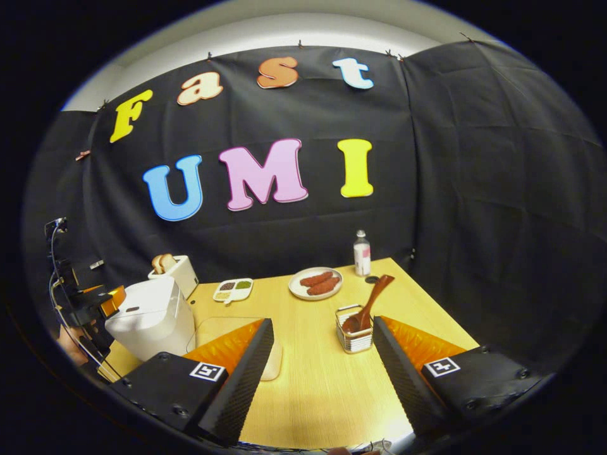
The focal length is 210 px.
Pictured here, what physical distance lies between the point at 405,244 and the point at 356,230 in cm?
33.2

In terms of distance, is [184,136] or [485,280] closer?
[485,280]

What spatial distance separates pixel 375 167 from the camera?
0.91 meters

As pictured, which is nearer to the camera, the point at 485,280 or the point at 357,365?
the point at 357,365

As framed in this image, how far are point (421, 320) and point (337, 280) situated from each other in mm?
359

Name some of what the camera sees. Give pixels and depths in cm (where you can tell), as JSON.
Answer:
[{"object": "yellow table", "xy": [319, 385], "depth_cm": 31.2}, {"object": "wire chopstick holder", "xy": [356, 338]}, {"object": "cooker", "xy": [152, 316]}, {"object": "clear mat", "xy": [218, 332]}, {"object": "wooden spoon", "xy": [370, 303], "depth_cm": 41.0}, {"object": "small bottle", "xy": [362, 253], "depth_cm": 72.0}]

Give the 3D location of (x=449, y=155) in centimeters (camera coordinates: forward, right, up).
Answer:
(70.6, 67.2, 39.4)

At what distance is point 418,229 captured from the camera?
0.99 meters

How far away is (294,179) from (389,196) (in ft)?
1.57

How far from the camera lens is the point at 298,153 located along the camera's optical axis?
85.0 cm

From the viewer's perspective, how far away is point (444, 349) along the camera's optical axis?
2.74 inches

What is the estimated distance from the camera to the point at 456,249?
747 mm

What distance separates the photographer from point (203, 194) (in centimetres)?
84.0

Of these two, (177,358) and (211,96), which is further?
(211,96)

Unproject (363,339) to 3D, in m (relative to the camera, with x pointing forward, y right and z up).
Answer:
(0.386, 0.134, -0.295)

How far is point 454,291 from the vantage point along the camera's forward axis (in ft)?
2.45

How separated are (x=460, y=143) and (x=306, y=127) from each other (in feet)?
2.35

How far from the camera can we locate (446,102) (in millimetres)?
611
